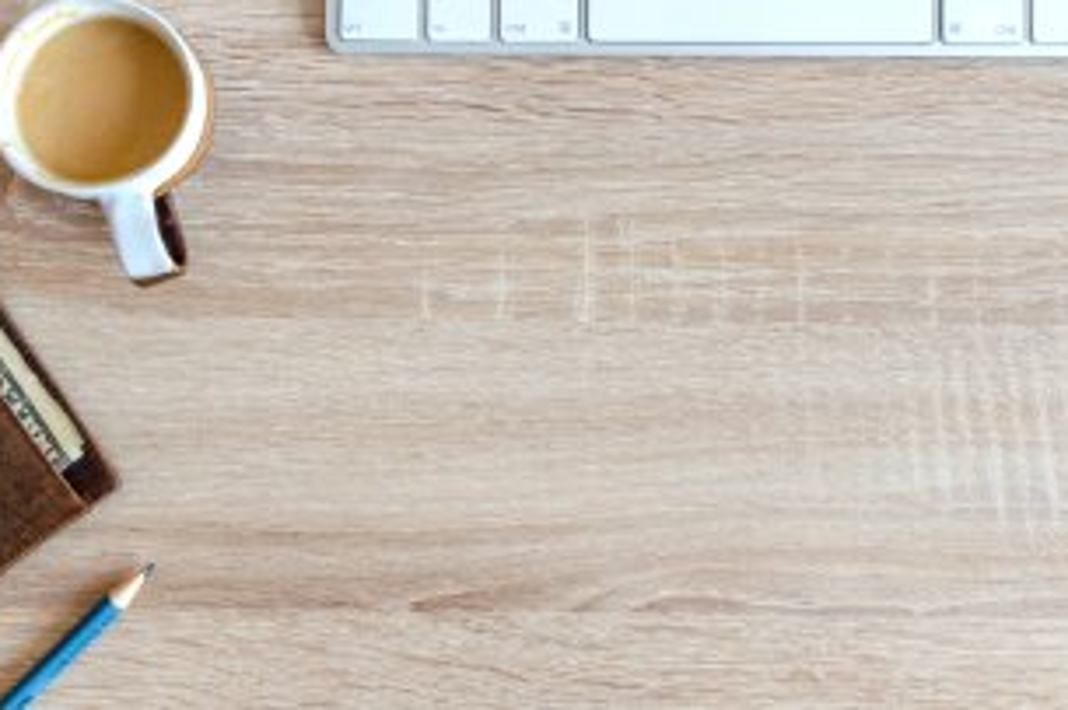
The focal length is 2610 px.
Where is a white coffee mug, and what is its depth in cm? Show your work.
Location: (138, 187)
Edge pixels: (36, 8), (183, 271)
Apparent span = √((183 - 36)² + (271 - 8)²) = 301 px
Actual span ≈ 9.2 cm
Depth = focal length × actual span / apparent span = 2610 × 9.2 / 301 = 79.8 cm
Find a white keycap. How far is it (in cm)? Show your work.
Location: (761, 15)
Edge pixels: (590, 15), (933, 15)
Apparent span = 933 - 590 = 343 px
Actual span ≈ 10.9 cm
Depth = focal length × actual span / apparent span = 2610 × 10.9 / 343 = 82.9 cm
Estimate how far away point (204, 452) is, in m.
0.826
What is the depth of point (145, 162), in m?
0.810
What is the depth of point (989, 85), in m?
0.837
